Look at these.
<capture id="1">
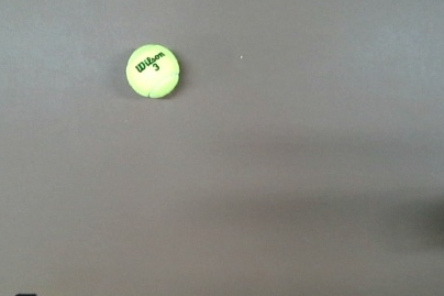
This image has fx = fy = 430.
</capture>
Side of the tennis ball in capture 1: left.
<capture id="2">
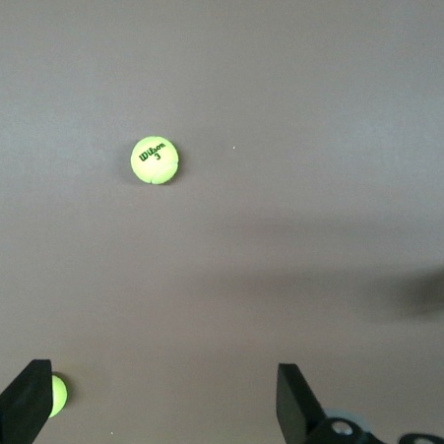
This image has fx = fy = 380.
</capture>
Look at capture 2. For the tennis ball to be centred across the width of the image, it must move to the right.
